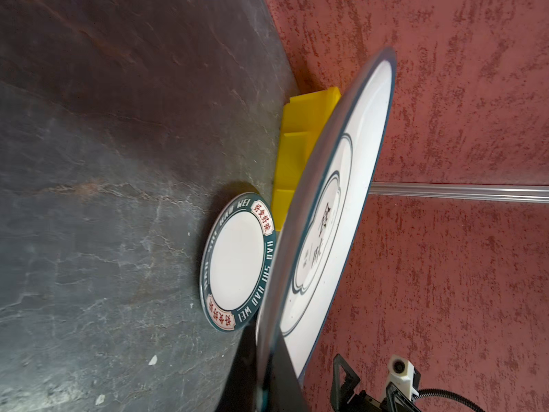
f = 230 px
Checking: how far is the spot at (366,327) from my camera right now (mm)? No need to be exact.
The depth at the spot at (366,327) is 747 millimetres.
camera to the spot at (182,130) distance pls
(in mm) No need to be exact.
From where the picture was taken, the spot at (182,130) is about 235 millimetres away.
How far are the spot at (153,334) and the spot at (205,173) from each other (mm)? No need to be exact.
The spot at (153,334) and the spot at (205,173) are 165 millimetres apart.
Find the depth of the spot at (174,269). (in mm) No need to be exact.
In camera coordinates, the spot at (174,269) has a depth of 240 millimetres.
